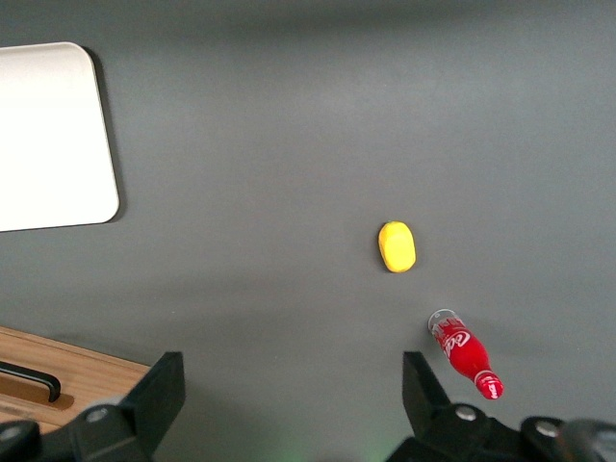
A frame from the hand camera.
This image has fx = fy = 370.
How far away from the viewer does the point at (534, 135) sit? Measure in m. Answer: Maybe 0.567 m.
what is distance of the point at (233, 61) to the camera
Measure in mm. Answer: The camera is 545 mm from the point at (233, 61).
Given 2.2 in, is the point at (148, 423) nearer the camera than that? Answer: Nope
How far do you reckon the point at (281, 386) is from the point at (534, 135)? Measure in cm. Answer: Around 58.2 cm.
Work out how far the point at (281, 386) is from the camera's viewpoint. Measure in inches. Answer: Around 25.4 in.
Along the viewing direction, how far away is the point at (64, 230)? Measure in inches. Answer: 23.3 in or so.
